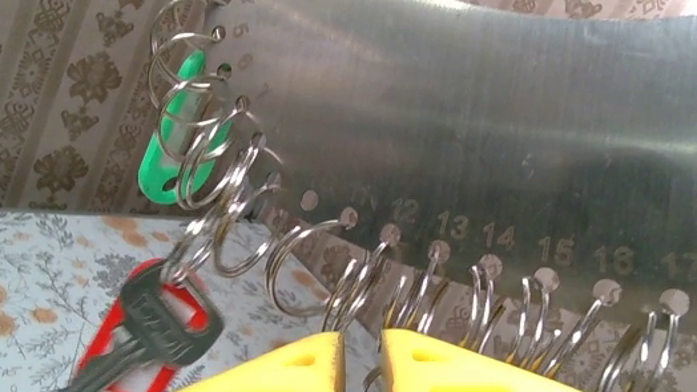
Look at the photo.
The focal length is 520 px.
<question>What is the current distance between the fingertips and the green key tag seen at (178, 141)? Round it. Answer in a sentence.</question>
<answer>The distance from the fingertips to the green key tag seen at (178, 141) is 3 in.</answer>
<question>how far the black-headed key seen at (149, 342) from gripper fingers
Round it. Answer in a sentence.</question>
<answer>The gap from the gripper tips to the black-headed key seen at (149, 342) is around 2 in.</answer>
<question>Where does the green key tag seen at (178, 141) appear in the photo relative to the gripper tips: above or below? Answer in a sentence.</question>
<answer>The green key tag seen at (178, 141) appears above the gripper tips in the photo.</answer>
